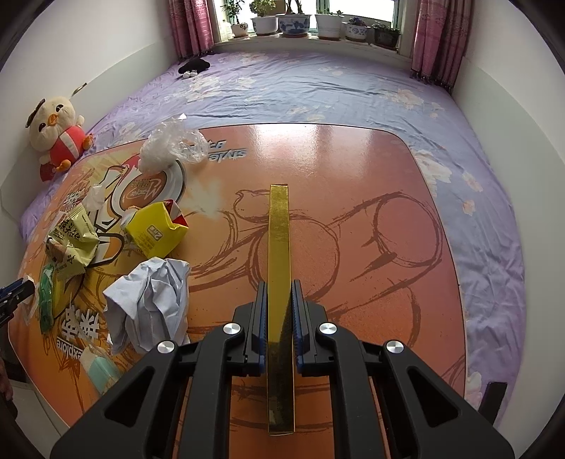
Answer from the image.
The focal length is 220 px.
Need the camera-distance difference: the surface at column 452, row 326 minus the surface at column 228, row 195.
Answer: That's about -2.8 in.
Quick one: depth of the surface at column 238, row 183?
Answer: It's 7.2 in away.
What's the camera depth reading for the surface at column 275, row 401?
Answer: Approximately 3.2 in.
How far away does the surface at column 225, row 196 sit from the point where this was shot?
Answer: Close to 6.9 in.
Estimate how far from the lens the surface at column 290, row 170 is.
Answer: That's 7.4 in.
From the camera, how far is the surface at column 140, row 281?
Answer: 3.5 in from the camera.
